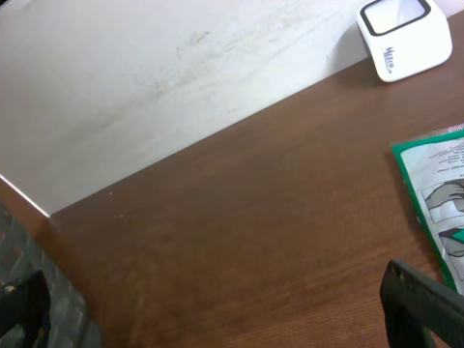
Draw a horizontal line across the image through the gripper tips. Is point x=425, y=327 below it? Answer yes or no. Yes.
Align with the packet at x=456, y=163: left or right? right
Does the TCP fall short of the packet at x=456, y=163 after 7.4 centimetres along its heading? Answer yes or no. Yes.
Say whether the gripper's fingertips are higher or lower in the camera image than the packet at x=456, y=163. Lower.
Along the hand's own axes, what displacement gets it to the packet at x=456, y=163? Right: 21.2 centimetres, then down: 3.6 centimetres, then forward: 17.1 centimetres.
